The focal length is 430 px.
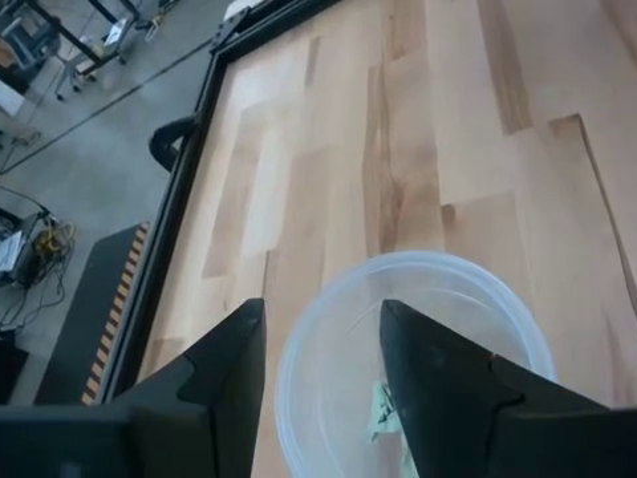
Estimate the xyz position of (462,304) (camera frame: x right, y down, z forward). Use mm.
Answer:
(60, 28, 185)

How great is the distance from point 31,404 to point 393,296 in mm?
2352

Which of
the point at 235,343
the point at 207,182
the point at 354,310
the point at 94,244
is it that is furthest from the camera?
the point at 94,244

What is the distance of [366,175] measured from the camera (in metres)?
0.340

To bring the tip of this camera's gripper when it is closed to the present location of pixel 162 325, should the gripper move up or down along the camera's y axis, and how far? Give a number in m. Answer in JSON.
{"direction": "down", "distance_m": 0.060}

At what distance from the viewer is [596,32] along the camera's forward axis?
0.961 ft

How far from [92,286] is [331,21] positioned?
209.1cm

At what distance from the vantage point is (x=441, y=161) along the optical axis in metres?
0.309

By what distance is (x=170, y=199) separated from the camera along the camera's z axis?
453 millimetres

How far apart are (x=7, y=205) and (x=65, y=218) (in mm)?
881

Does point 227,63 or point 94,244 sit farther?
point 94,244

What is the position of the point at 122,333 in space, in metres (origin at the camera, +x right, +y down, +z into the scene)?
(-0.180, 0.087, 0.380)

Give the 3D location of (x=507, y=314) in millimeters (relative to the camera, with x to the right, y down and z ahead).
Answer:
(65, 26, 153)

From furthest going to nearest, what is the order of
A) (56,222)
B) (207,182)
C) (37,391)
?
1. (56,222)
2. (37,391)
3. (207,182)

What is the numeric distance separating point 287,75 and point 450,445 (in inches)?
18.34

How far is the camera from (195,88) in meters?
2.662

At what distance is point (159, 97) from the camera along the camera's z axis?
290.0 centimetres

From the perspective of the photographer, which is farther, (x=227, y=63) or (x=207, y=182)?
(x=227, y=63)

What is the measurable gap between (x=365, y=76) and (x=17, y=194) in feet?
12.266

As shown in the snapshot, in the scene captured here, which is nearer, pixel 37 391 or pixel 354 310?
pixel 354 310

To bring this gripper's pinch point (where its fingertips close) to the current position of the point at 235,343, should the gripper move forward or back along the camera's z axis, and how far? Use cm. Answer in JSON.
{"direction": "back", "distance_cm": 3.2}

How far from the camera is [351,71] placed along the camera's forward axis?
41.9 centimetres

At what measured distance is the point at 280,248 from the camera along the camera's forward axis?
351 millimetres

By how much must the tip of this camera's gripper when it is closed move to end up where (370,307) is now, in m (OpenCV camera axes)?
(0.022, 0.012, 0.091)

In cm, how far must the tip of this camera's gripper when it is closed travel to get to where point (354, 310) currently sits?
9.2

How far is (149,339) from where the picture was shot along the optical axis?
15.07 inches

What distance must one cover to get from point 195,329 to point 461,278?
0.829 feet
